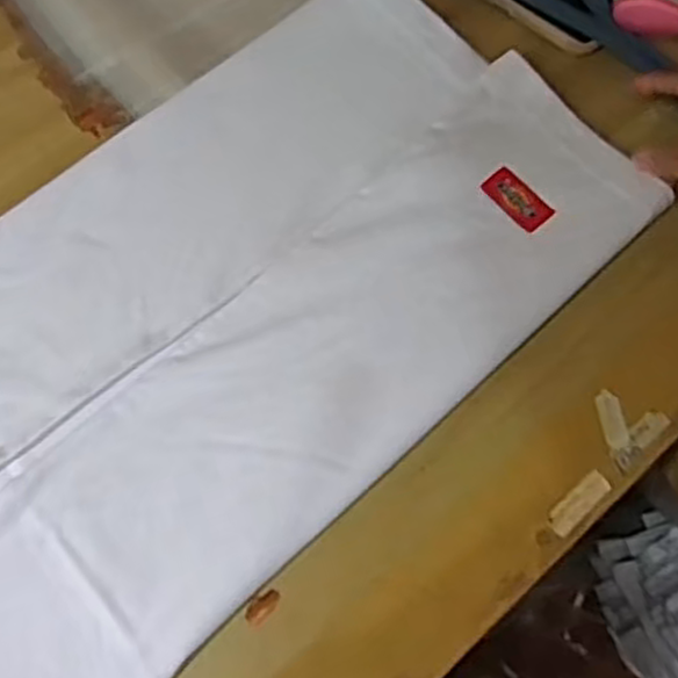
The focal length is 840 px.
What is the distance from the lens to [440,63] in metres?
0.508

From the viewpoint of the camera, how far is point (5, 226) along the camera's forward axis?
0.461 m

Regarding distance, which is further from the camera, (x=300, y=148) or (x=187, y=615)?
(x=300, y=148)

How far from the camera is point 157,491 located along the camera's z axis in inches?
16.71

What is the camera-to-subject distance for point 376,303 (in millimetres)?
459

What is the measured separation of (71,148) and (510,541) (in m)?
0.327

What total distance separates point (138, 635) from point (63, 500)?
2.86 inches

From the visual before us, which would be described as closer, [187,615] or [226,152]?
[187,615]

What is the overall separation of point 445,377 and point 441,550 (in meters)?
0.085

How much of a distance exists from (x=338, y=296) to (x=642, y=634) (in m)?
0.552

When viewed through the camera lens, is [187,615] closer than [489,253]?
Yes

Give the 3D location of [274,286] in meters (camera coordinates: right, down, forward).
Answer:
(-0.036, -0.030, 0.458)

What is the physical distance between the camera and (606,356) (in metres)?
0.470

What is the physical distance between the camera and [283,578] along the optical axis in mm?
422

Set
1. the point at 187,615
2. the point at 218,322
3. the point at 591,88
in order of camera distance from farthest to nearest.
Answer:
the point at 591,88
the point at 218,322
the point at 187,615

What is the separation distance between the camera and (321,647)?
1.375ft

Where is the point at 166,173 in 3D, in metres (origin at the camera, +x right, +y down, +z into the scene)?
(-0.100, -0.096, 0.472)

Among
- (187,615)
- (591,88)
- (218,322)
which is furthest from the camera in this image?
(591,88)

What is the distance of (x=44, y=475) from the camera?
42.3 centimetres

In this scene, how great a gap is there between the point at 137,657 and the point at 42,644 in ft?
0.149

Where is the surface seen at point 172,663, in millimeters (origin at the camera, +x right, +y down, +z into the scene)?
(-77, 146, 402)

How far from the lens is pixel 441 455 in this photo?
44.2 centimetres

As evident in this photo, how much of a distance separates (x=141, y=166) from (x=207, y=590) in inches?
9.06
